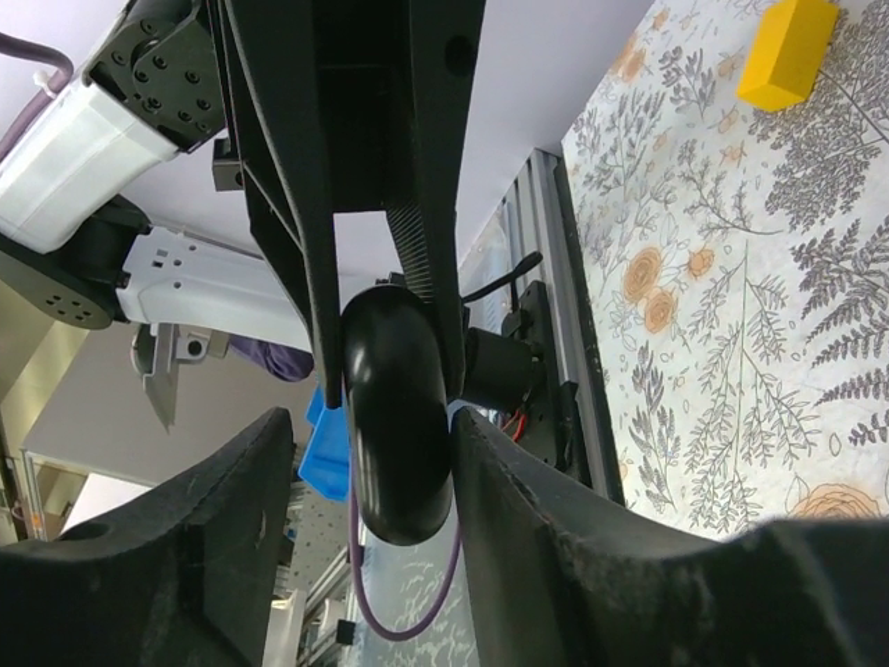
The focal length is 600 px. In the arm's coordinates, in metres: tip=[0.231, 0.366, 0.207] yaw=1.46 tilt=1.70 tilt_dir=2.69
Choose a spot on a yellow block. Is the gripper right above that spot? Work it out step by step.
Yellow block: pixel (795, 31)
Going straight down, the gripper lands at: (370, 414)
Error right in the image: about 0.149 m
Error up in the image: about 0.225 m
Image right, in the arm's axes = (cos(yaw), sin(yaw)) = (cos(1.46), sin(1.46)) = (0.111, 0.994)
Image up, in the arm's axes = (-sin(yaw), cos(yaw)) = (-0.994, 0.111)
Move = error right * image right + error up * image up = 0.149 * (0.111, 0.994) + 0.225 * (-0.994, 0.111) = (-0.207, 0.173) m
New position = tip + move = (0.231, 0.366) + (-0.207, 0.173) = (0.024, 0.539) m
Length of the move = sqrt((-0.207)^2 + 0.173^2) = 0.270 m
Lined up (within 0.02 m)? 0.270 >= 0.02, so no
